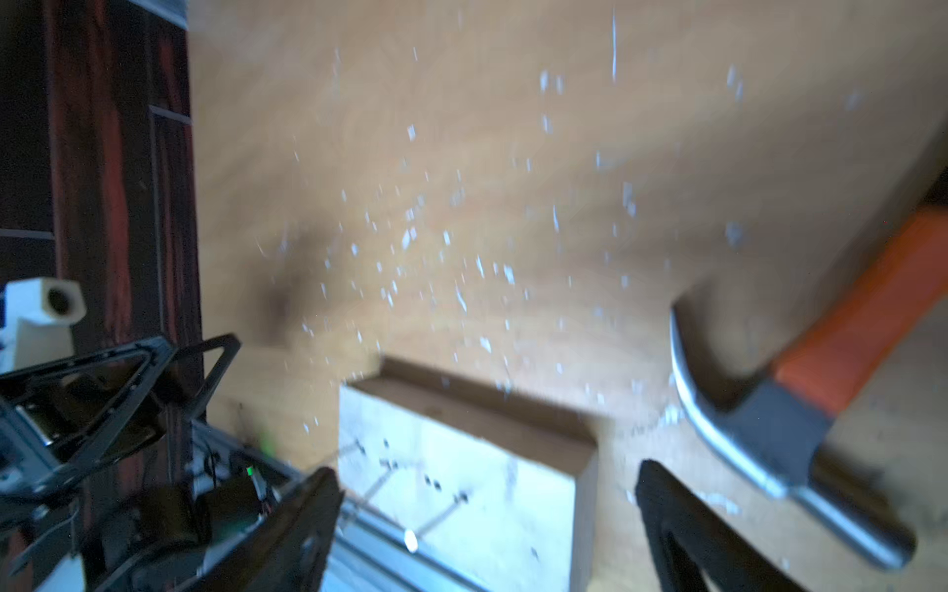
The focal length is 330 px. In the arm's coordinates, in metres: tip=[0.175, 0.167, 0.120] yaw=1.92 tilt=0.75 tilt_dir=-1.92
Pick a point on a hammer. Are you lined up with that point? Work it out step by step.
Hammer: at (770, 425)
Where the gripper would land, going straight down: (600, 386)
Gap right in the image: about 0.072 m
Gap up in the image: about 0.000 m
Image right, in the arm's axes = (cos(yaw), sin(yaw)) = (cos(1.92), sin(1.92)) = (-0.342, 0.940)
Image up, in the arm's axes = (-sin(yaw), cos(yaw)) = (-0.940, -0.342)
Move = gap right * image right + gap up * image up = 0.072 * (-0.342, 0.940) + 0.000 * (-0.940, -0.342) = (-0.025, 0.068) m
Target = tip + move = (0.175, 0.167) + (-0.025, 0.068) = (0.150, 0.235) m
Length of the move = sqrt((-0.025)^2 + 0.068^2) = 0.072 m
Lined up (within 0.02 m)? 0.072 >= 0.02, so no
